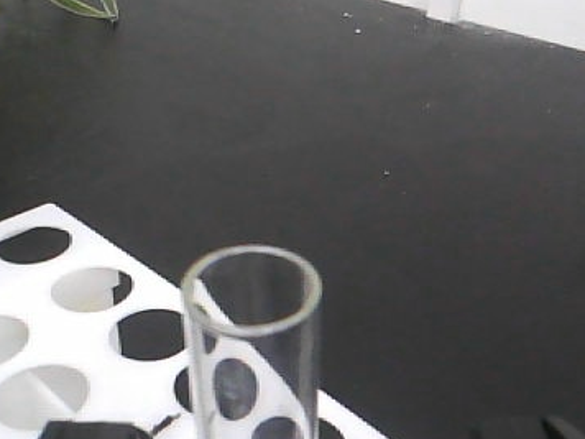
Question: which is nearer, point (457, 392) or point (275, 334)
Answer in a sentence.
Answer: Checking point (457, 392) against point (275, 334), the one with less depth is point (275, 334).

Question: Report the depth value at point (508, 97). Answer in a sentence.
Answer: The estimated depth of point (508, 97) from the camera is 0.589 meters.

Question: Point (575, 178) from point (336, 239), distance? Answer in a sentence.
Answer: From point (575, 178) to point (336, 239) it is 0.166 meters.

Question: What's nearer the camera in this picture, point (577, 367) or point (575, 178)? Answer in a sentence.
Answer: Point (577, 367) and point (575, 178) differ in depth, and the closer of them is point (577, 367).

Question: Report the depth value at point (336, 239). Answer in a sentence.
Answer: The camera sees point (336, 239) at a depth of 0.430 meters.

Question: Give me the direct distance from point (508, 97) to point (577, 367). Answer in a sentence.
Answer: The direct distance between point (508, 97) and point (577, 367) works out to 0.282 meters.

Question: What is the depth value of point (76, 10)? Answer in a sentence.
Answer: The camera sees point (76, 10) at a depth of 0.702 meters.

Question: What's the 3D distance point (76, 10) to point (275, 334)? Answer in a sentence.
Answer: The distance separating point (76, 10) and point (275, 334) is roughly 0.659 meters.

